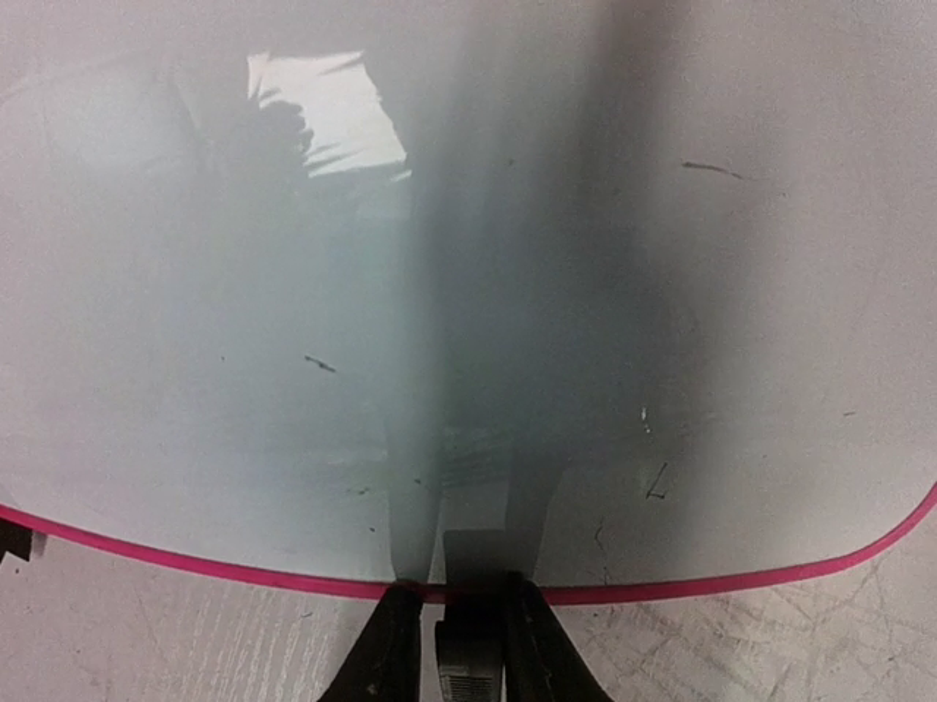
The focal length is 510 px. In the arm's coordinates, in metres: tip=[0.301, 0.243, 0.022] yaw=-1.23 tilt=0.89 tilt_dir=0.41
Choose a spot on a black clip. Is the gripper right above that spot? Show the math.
Black clip: pixel (476, 658)
Going straight down, the gripper lands at: (468, 604)
Offset right in the image ≈ 0.001 m
Offset up in the image ≈ -0.012 m
Image right, in the arm's axes = (cos(yaw), sin(yaw)) = (cos(-1.23), sin(-1.23)) = (0.334, -0.942)
Image up, in the arm's axes = (-sin(yaw), cos(yaw)) = (0.942, 0.334)
Move = offset right × image right + offset up × image up = 0.001 × (0.334, -0.942) + (-0.012) × (0.942, 0.334) = (-0.011, -0.005) m
Goal = tip + move = (0.301, 0.243) + (-0.011, -0.005) = (0.290, 0.238) m
Distance to move = √((-0.011)² + (-0.005)²) = 0.012 m
Lined up (within 0.02 m)? 0.012 < 0.02, so yes
